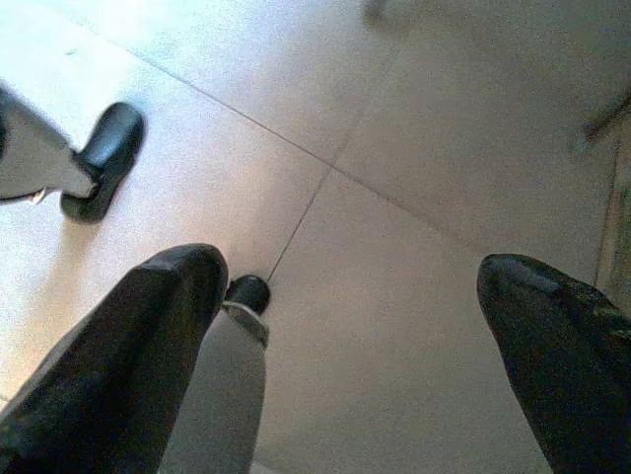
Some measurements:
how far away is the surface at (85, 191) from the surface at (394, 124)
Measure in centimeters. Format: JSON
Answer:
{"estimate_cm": 45.3}
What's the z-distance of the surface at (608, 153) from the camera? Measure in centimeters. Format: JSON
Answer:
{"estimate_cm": 64.4}
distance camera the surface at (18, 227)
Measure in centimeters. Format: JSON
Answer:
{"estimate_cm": 59.9}
